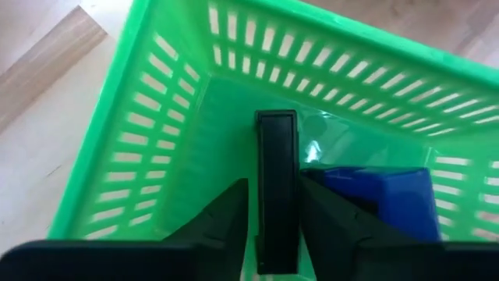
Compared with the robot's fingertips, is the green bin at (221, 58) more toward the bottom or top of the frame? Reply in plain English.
The green bin at (221, 58) is nearer the top of the frame than the robot's fingertips.

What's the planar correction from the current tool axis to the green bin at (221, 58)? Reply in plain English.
In the gripper frame, pointing the fingers straight at the green bin at (221, 58) calls for a shift of 2.5 cm to the left and 5.2 cm up.

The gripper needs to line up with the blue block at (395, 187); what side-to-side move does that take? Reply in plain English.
The off-center distance of the blue block at (395, 187) from the gripper centerline is 3.3 cm to the right.

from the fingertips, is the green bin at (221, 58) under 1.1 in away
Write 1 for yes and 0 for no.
0

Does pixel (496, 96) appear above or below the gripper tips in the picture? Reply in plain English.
Pixel (496, 96) appears above the gripper tips in the picture.

